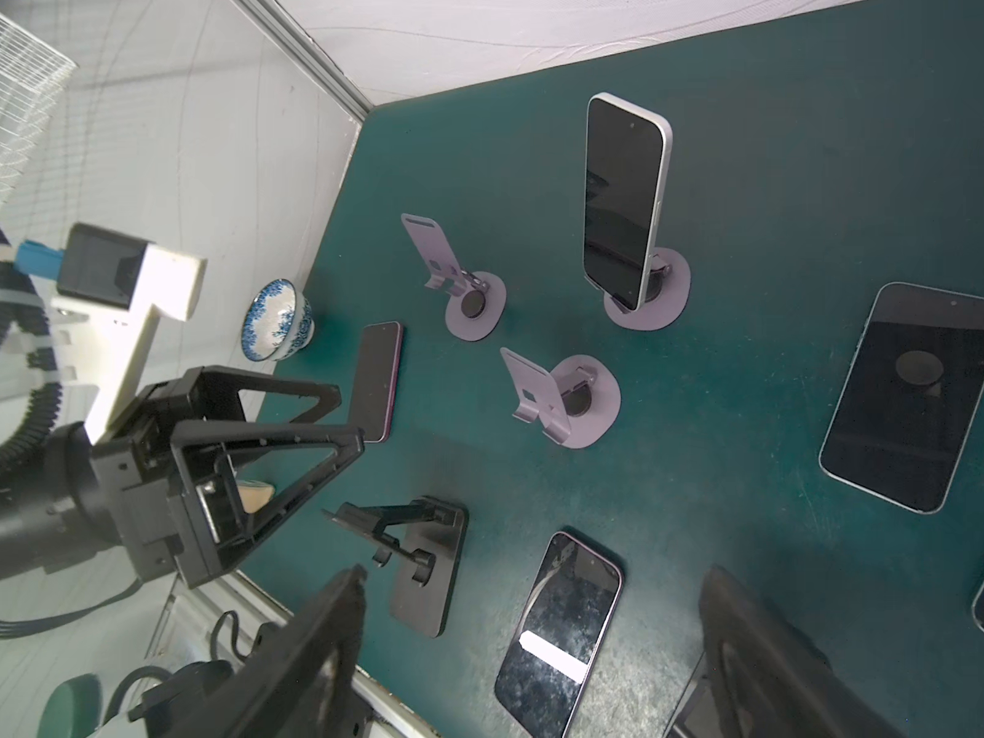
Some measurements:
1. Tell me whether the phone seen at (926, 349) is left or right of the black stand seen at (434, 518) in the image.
Right.
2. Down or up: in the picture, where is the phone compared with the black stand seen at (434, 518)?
Up.
